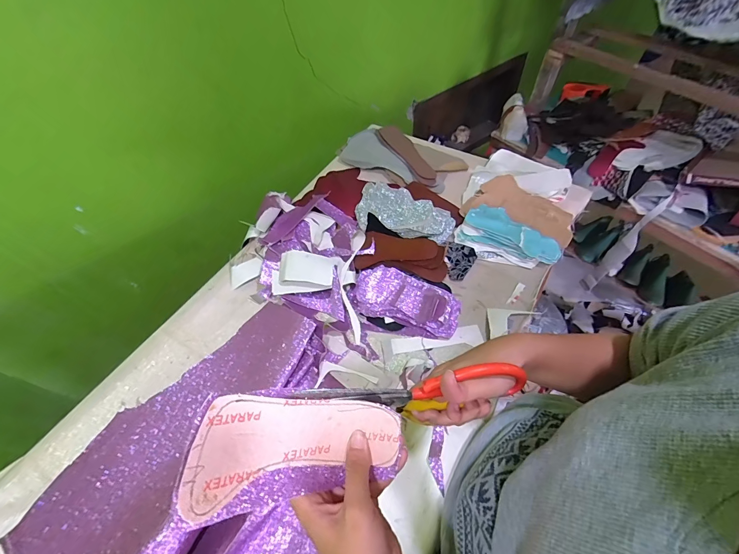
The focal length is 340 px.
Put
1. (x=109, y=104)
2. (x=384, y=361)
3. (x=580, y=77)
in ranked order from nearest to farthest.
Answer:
1. (x=384, y=361)
2. (x=109, y=104)
3. (x=580, y=77)

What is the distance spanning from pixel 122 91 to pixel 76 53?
107mm

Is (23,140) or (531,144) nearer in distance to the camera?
(23,140)

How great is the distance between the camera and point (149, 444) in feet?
1.62

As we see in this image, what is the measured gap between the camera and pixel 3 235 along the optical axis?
814 millimetres

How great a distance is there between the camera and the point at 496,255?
712 millimetres

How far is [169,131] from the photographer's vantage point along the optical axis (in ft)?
3.23

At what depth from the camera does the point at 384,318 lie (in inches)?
25.21

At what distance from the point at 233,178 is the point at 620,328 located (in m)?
1.63

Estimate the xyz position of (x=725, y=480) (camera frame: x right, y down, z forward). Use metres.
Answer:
(0.187, 0.107, 0.176)

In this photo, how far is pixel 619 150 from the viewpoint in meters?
0.95

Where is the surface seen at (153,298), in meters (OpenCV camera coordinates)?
(-0.743, 0.072, 1.155)

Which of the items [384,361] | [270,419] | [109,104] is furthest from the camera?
[109,104]

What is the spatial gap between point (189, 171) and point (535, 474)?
3.797ft

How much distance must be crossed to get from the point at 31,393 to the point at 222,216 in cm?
81.0

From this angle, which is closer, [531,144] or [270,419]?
[270,419]

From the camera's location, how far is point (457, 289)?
0.68m

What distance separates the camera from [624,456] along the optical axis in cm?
22.1

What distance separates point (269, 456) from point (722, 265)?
1163 mm

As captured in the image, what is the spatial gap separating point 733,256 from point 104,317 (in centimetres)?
180.2

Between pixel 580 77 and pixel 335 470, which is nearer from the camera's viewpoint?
pixel 335 470

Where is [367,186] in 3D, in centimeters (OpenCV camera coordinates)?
(-0.5, -21.5, 79.8)

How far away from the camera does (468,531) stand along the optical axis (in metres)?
0.38
